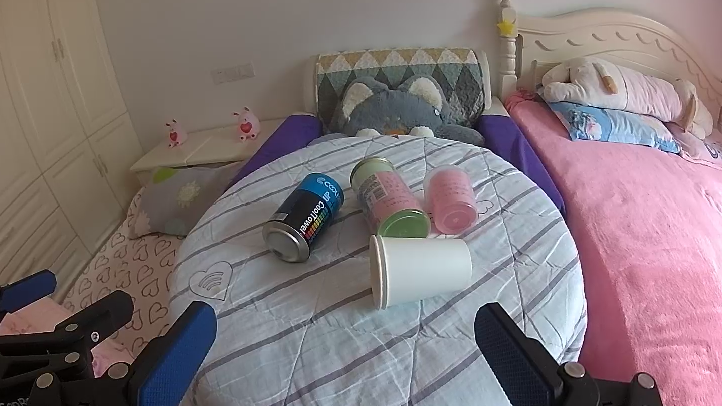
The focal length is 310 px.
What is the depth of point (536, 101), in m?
1.082
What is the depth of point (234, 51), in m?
1.337
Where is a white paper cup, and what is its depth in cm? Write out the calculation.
Pixel: (406, 268)
Endpoints: (420, 238), (420, 298)
Span in the image = 298 - 238 = 60 px
Actual span ≈ 5.7 cm
Depth = focal length × actual span / span in the image = 310 × 5.7 / 60 = 29.4 cm
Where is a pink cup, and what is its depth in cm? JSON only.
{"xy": [448, 185], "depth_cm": 36.4}
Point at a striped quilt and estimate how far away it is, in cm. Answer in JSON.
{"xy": [317, 379], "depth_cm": 24.9}
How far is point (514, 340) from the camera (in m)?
0.079
